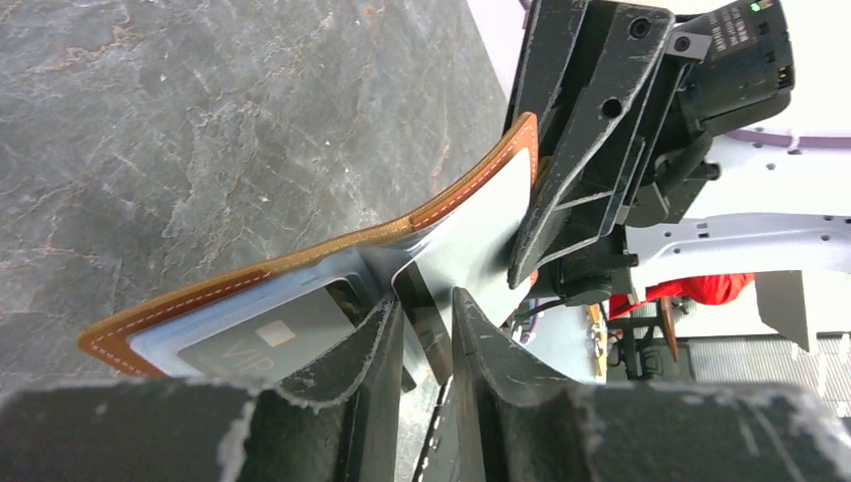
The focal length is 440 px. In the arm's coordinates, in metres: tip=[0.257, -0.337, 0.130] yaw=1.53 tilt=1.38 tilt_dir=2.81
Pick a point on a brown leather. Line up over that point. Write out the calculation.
Brown leather: pixel (101, 340)
Going straight down, the gripper lands at: (427, 296)
Offset right in the picture ≈ -0.073 m
Offset up in the picture ≈ -0.018 m
Picture right, in the arm's axes = (cos(yaw), sin(yaw)) = (cos(1.53), sin(1.53)) = (0.041, 0.999)
Picture up, in the arm's axes = (-sin(yaw), cos(yaw)) = (-0.999, 0.041)
Move = offset right × picture right + offset up × picture up = -0.073 × (0.041, 0.999) + (-0.018) × (-0.999, 0.041) = (0.015, -0.074) m
New position = tip + move = (0.257, -0.337) + (0.015, -0.074) = (0.272, -0.411) m
Distance to move = √(0.015² + (-0.074)²) = 0.076 m
Lined up already (within 0.02 m)? 0.076 ≥ 0.02, so no
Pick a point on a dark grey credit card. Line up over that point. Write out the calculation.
Dark grey credit card: pixel (273, 343)
Going straight down, the gripper lands at: (427, 296)
Offset right in the picture ≈ -0.035 m
Offset up in the picture ≈ -0.017 m
Picture right, in the arm's axes = (cos(yaw), sin(yaw)) = (cos(1.53), sin(1.53)) = (0.041, 0.999)
Picture up, in the arm's axes = (-sin(yaw), cos(yaw)) = (-0.999, 0.041)
Move = offset right × picture right + offset up × picture up = -0.035 × (0.041, 0.999) + (-0.017) × (-0.999, 0.041) = (0.016, -0.036) m
New position = tip + move = (0.257, -0.337) + (0.016, -0.036) = (0.273, -0.373) m
Distance to move = √(0.016² + (-0.036)²) = 0.039 m
Lined up already (within 0.02 m)? 0.039 ≥ 0.02, so no
